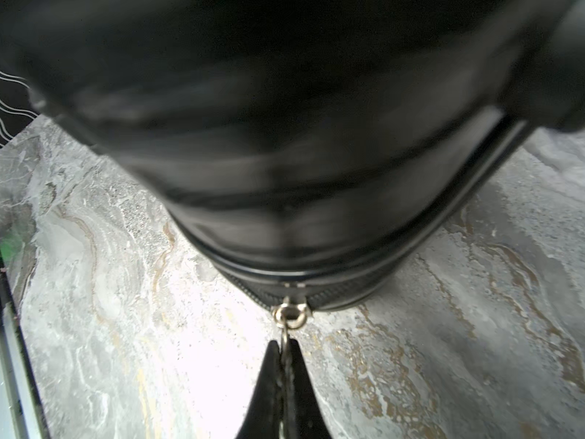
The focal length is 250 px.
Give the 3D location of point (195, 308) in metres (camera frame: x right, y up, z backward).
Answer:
(-0.083, -0.071, -0.211)

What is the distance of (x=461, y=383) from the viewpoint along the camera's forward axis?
150 mm

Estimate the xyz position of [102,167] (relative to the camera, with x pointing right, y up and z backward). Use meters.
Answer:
(-0.257, 0.066, -0.326)

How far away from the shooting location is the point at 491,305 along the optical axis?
162mm

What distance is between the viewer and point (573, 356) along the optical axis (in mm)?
143

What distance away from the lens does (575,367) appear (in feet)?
0.463

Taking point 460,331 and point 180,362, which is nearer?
point 460,331

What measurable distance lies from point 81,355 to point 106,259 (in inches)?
3.36

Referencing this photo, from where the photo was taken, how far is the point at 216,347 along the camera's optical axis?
0.193 m

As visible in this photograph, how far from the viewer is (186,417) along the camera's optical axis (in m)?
0.178

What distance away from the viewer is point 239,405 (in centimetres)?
17.3

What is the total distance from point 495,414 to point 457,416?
0.020 meters

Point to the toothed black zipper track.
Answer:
(327, 297)

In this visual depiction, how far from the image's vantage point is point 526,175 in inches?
7.48

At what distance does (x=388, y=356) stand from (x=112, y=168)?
369mm

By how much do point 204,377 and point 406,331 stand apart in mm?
150

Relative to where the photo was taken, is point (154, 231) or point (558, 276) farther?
point (154, 231)

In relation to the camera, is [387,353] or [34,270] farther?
[34,270]
